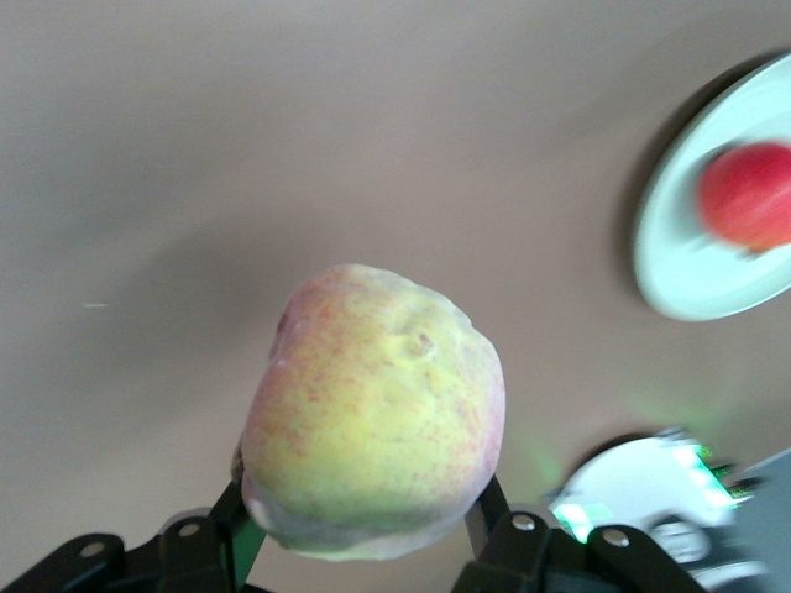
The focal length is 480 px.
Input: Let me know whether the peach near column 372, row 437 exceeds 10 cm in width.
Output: No.
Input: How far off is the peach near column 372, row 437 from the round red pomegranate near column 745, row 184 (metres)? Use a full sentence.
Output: The estimated distance from the peach near column 372, row 437 to the round red pomegranate near column 745, row 184 is 0.349 m.
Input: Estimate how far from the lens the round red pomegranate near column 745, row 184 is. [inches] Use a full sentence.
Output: Looking through the camera, the round red pomegranate near column 745, row 184 is about 12.8 in away.
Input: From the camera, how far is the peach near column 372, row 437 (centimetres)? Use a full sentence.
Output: From the lens, the peach near column 372, row 437 is about 10.1 cm away.
